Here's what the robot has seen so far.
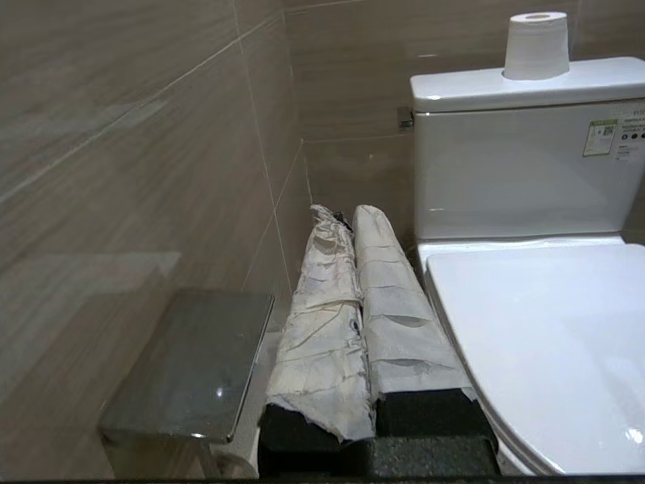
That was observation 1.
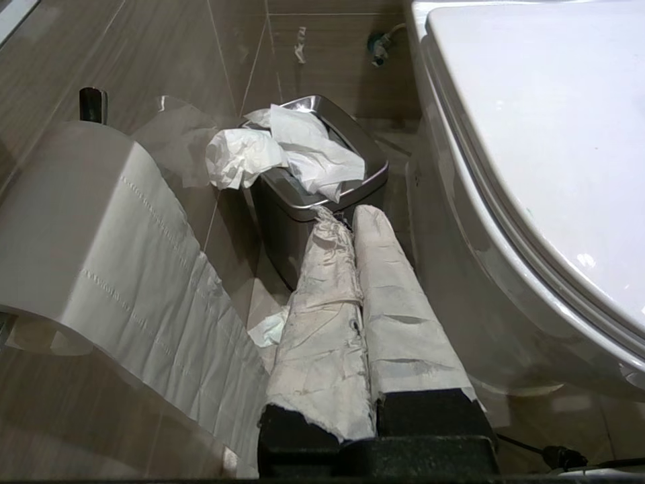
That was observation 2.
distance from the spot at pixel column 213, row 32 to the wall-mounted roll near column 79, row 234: 502 millimeters.
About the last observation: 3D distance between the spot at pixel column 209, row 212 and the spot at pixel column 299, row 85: 595 millimeters.
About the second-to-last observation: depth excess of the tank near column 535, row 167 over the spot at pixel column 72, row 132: 529 millimeters.
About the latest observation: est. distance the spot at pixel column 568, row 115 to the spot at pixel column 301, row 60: 710 millimeters.
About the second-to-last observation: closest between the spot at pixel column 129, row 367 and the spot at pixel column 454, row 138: The spot at pixel column 129, row 367.
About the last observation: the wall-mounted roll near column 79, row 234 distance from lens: 191 millimeters.
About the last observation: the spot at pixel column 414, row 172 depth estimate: 957 millimeters.
